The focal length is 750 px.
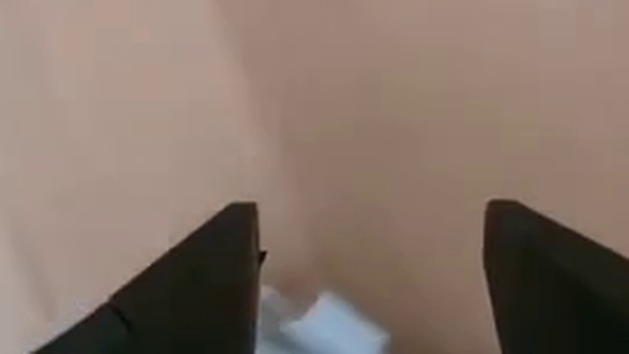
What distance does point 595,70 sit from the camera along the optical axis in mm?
147

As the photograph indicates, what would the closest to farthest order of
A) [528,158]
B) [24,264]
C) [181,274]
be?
1. [181,274]
2. [528,158]
3. [24,264]

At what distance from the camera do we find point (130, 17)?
0.164m

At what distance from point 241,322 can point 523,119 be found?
0.086m

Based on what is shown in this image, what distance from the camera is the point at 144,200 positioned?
0.169 m

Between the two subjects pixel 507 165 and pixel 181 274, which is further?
pixel 507 165

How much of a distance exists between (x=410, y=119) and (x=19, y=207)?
0.305ft

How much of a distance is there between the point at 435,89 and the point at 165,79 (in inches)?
2.33

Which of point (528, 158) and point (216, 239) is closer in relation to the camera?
point (216, 239)

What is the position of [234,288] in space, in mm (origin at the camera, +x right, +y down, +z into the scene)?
(-9, 12, 82)

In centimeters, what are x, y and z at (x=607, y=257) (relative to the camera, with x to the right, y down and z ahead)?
(3.3, 0.9, 8.6)

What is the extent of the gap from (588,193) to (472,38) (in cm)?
3.9

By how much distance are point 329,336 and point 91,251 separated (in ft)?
0.195

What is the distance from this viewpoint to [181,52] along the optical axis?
0.534 feet

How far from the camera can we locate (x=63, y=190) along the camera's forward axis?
0.566ft

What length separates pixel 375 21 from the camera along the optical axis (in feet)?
0.506

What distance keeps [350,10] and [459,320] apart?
2.71 inches

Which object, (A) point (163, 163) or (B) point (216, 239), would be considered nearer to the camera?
(B) point (216, 239)

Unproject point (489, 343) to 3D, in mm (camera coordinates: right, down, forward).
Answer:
(36, 34, 159)

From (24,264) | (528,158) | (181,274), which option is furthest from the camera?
(24,264)

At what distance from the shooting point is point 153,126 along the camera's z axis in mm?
166

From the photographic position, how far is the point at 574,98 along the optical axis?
14.9 centimetres

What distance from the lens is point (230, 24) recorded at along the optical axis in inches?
6.30
